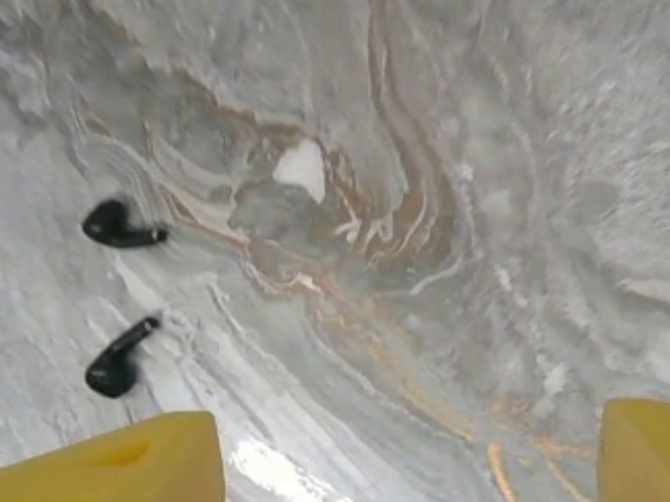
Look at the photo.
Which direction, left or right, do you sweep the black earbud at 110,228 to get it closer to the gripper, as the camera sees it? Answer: Right.
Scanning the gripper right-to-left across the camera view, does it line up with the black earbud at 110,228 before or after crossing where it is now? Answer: After.
